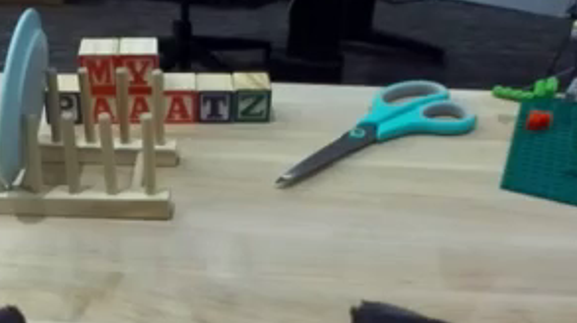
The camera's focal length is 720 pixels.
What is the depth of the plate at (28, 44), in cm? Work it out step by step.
True size ≈ 10.9 cm
Edges: (8, 183), (34, 10)
Apparent size = √((34 − 8)² + (183 − 10)²) = 175 px
Depth = focal length × true size / apparent size = 720 × 10.9 / 175 = 44.8 cm
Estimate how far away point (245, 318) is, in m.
0.409
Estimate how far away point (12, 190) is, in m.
0.479
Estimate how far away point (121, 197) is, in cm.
47.3
